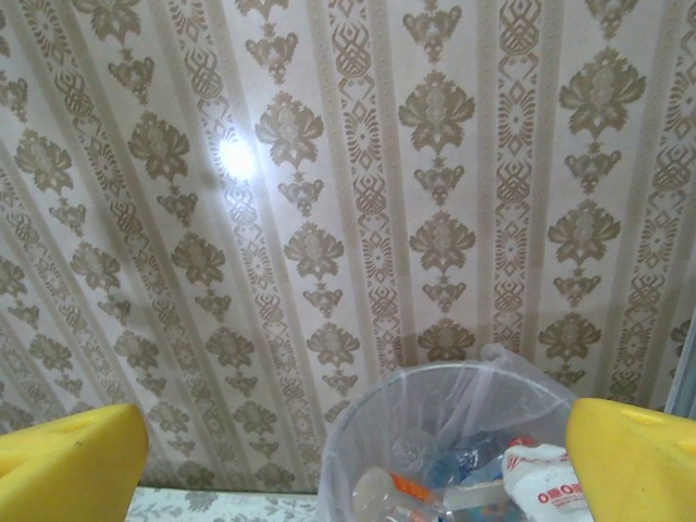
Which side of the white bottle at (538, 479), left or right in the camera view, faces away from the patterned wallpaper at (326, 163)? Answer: Right
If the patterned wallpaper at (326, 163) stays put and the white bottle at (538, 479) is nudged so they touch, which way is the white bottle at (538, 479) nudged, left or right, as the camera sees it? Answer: Left
